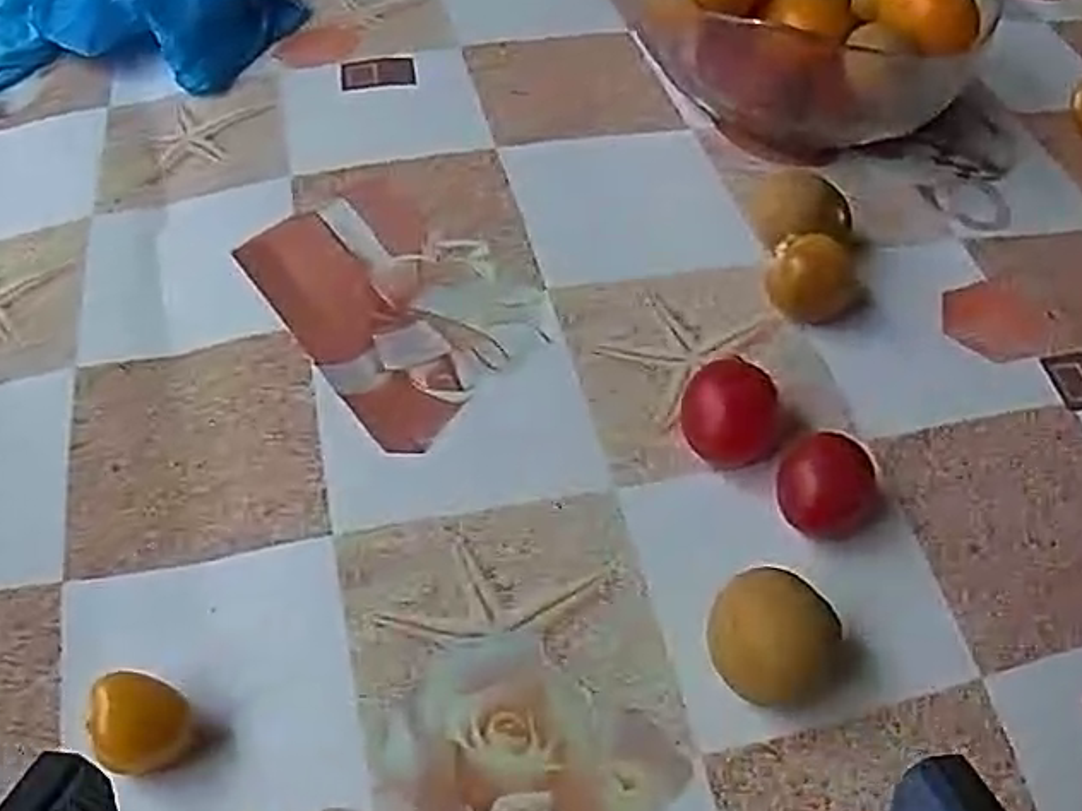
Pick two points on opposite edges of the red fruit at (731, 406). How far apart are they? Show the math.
Physical size ~ 2.4 cm
Edges: (717, 463), (743, 360)
Size in pixels = sqrt((743 - 717)**2 + (463 - 360)**2) = 106 px
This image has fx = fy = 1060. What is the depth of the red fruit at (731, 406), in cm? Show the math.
Depth = focal length * physical size / size in pixels = 1060 * 2.4 / 106 = 24.0 cm
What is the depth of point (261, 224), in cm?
29.7
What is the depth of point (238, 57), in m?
0.349
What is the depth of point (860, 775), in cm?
19.5
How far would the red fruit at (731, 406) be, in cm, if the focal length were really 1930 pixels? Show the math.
Depth = focal length * physical size / size in pixels = 1930 * 2.4 / 106 = 43.7 cm
